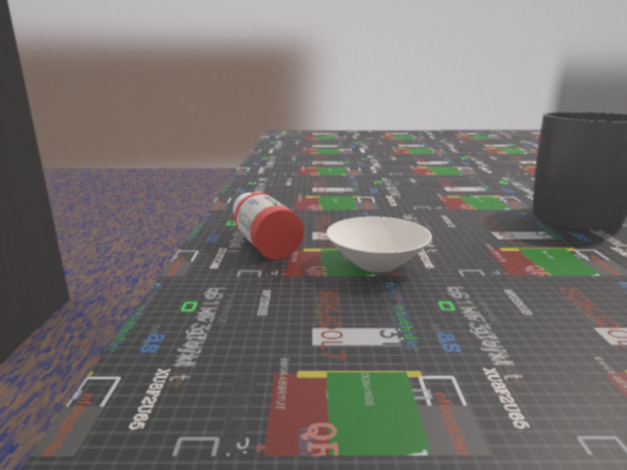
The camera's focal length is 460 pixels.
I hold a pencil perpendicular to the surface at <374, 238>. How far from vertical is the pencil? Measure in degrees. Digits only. 45
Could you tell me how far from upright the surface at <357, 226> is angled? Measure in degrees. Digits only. 38
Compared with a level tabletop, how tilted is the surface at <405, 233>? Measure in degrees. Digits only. 49
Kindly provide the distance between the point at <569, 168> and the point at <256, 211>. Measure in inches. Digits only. 12.1
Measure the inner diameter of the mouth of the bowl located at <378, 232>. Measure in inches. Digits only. 3.2
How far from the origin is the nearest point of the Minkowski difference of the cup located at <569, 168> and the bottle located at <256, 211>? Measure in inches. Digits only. 10.5
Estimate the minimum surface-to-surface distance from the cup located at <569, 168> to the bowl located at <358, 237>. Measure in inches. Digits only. 6.9
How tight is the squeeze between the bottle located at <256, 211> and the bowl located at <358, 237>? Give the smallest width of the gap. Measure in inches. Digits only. 0.9
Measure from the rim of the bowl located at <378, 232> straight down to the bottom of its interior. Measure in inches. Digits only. 1.0
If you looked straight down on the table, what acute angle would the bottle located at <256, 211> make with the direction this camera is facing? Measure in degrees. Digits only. 26
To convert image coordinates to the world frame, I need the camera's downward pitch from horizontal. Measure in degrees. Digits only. 20
